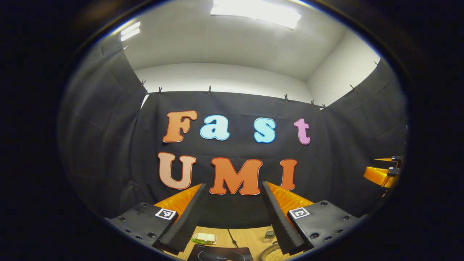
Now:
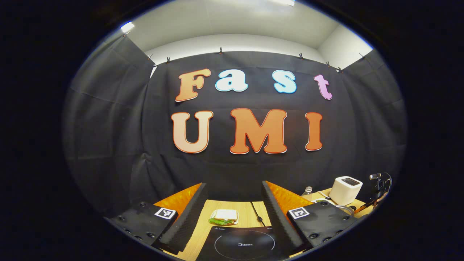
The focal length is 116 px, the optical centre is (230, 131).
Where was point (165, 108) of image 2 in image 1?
[152, 143]
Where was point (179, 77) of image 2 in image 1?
[168, 115]
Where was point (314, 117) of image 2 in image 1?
[289, 164]
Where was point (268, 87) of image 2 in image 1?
[248, 136]
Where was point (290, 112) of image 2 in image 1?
[266, 161]
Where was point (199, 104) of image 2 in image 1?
[184, 148]
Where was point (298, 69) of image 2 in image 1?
[280, 115]
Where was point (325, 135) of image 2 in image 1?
[298, 177]
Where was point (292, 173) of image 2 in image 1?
[265, 210]
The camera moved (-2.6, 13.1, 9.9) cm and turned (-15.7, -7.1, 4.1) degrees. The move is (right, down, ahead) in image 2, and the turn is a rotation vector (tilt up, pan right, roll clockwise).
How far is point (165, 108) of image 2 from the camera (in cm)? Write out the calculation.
Same point in image 1: (152, 143)
Lens distortion: too large to triangulate
Estimated depth ≈ 74.9 cm
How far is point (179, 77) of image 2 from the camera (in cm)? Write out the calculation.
Same point in image 1: (168, 115)
Lens distortion: too large to triangulate
Estimated depth ≈ 76.0 cm
